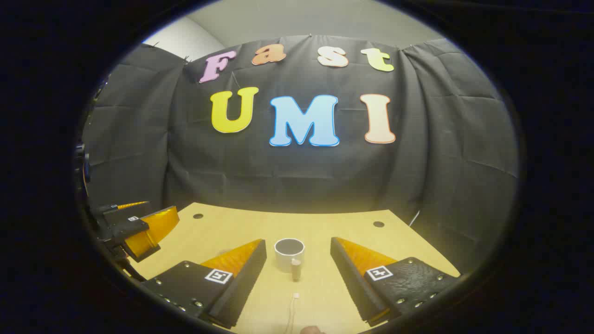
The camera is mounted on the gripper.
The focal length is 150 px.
Distance of the black cloth wall at (x=297, y=171) from the lens, in inches? Leave out the unit.
29.2
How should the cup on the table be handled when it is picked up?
Grip the cup gently and keep it upright.
Tell me how far it is between the black cloth wall at (x=297, y=171) and the spot at pixel (x=287, y=273). Answer in inches. Leave out the unit.
20.9
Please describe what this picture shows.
A fisheye view shows gripper fingers over a light wooden table with a cup on it, in front of a black cloth backdrop bearing colourful letters that spell "Fast UMI".
